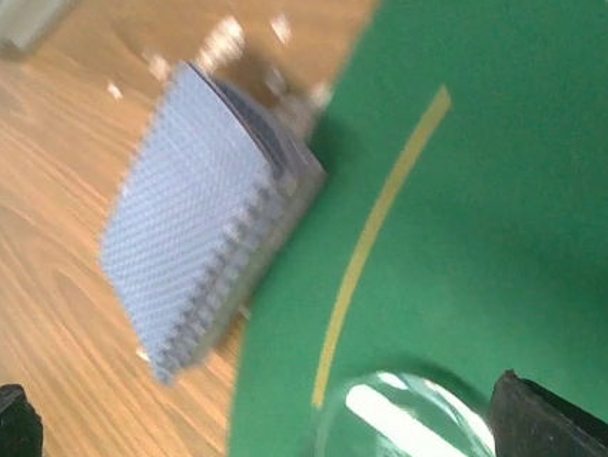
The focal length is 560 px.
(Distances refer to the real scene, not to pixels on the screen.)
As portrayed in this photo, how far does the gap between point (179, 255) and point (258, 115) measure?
0.052 m

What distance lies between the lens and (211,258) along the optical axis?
168 mm

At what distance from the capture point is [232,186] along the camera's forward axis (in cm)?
16.4

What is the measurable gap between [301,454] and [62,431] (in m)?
0.164

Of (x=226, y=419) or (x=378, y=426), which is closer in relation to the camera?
(x=378, y=426)

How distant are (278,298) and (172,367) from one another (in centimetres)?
4.3

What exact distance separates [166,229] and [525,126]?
11.4 centimetres

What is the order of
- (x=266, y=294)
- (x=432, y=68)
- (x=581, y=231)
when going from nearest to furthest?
(x=581, y=231), (x=432, y=68), (x=266, y=294)

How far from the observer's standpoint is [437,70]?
0.498 feet

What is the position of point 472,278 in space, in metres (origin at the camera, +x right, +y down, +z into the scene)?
(0.042, 0.012, 0.143)

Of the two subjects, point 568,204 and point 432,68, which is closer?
point 568,204

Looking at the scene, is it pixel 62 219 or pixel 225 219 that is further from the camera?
pixel 62 219

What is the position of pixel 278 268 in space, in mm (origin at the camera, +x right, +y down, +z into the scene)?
(-9, 13, 185)

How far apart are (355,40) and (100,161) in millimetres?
153

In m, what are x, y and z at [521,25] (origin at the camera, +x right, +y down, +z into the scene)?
(0.052, -0.049, 0.138)

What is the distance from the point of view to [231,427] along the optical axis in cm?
19.6

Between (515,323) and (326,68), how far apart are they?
0.313 feet

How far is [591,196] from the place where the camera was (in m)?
0.126

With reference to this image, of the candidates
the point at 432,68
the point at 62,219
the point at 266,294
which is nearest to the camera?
the point at 432,68

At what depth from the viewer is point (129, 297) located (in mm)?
203

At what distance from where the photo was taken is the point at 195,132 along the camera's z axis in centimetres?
18.0

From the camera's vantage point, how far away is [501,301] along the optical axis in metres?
0.138

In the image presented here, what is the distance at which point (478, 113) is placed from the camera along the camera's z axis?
14.4 centimetres
